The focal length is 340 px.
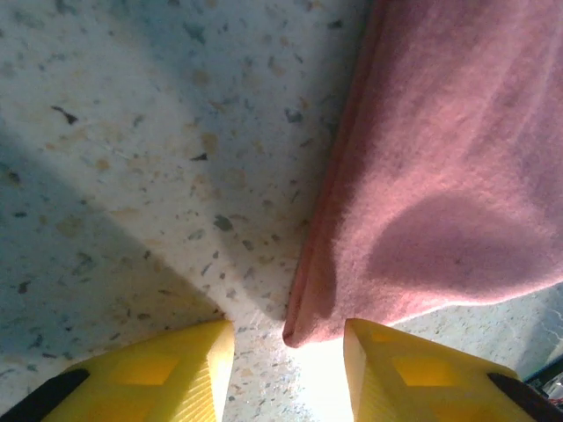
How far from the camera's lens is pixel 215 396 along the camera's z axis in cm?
7.6

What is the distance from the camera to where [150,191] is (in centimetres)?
6.1

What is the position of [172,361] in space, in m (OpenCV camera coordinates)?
(-0.022, 0.031, 0.069)

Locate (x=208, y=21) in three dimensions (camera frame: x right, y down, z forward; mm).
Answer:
(-11, -29, 51)

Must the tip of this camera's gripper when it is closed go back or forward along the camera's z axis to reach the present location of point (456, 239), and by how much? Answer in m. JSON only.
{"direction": "forward", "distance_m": 0.020}

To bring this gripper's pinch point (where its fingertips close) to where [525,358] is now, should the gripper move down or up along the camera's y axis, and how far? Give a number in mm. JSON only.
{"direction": "down", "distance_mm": 93}

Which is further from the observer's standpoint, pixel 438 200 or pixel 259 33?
pixel 438 200

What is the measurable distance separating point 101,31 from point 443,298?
0.13 m

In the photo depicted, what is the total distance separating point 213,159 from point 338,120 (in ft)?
0.09

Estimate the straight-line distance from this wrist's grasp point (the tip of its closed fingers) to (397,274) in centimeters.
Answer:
4.0

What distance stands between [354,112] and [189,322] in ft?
0.20

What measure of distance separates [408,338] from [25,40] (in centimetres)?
8.5

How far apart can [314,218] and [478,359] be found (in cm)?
4.5

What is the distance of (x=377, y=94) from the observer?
7.0cm

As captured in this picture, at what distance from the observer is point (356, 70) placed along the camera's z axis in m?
0.07

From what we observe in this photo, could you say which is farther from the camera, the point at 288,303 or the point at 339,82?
the point at 288,303

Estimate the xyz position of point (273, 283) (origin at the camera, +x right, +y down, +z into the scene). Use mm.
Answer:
(-2, 19, 89)

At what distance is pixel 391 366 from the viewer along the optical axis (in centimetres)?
6.6

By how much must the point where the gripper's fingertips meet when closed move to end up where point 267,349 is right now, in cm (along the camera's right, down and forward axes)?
(-0.5, 0.8, 1.1)

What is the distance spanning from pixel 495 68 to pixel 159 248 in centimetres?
8.7

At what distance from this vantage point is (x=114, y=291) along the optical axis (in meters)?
0.07

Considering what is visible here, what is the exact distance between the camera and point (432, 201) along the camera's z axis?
3.85 inches

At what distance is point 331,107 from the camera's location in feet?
0.23

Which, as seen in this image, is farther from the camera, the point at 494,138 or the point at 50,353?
the point at 494,138

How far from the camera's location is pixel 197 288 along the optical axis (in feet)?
0.26
